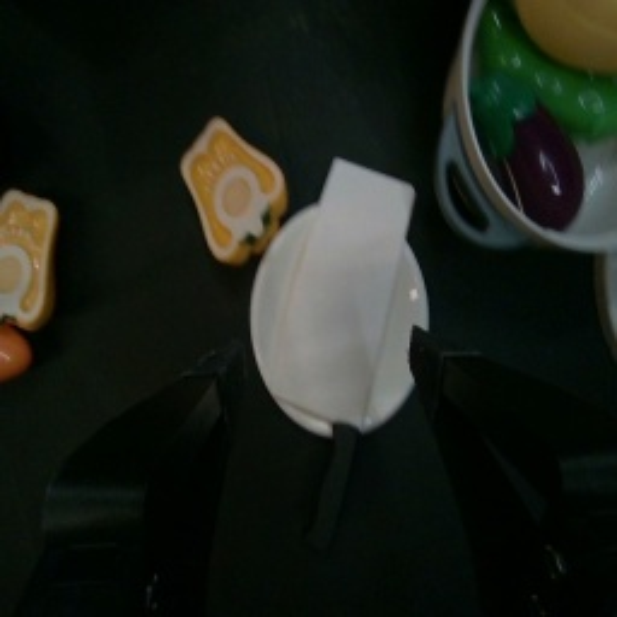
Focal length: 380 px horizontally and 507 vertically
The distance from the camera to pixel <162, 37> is 22.6 cm.
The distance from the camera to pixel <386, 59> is 22.0 cm.
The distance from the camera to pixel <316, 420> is 20.8 cm.
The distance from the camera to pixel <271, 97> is 22.3 cm.
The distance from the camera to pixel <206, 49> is 22.5 cm.
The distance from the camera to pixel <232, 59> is 22.4 cm.
